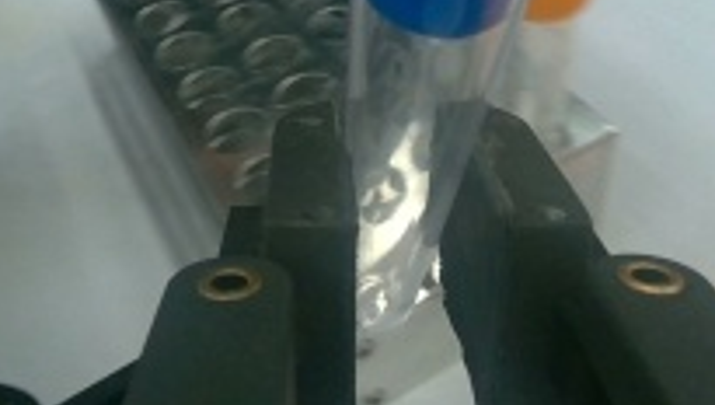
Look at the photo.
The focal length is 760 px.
depth from camera for the tube at (423, 106)
Measure in centimetres. 7.4 cm
Less than 10 cm from the camera: is that where the point at (713, 232) is? Nope
Looking at this photo, is the point at (650, 96) farther from the camera than the point at (141, 89)? Nope
Ranking the point at (605, 329) and the point at (158, 277) by distance from the camera, which comes out farther? The point at (158, 277)
Depth of the point at (64, 382) from the viewer, in centimetres? 26.3 cm
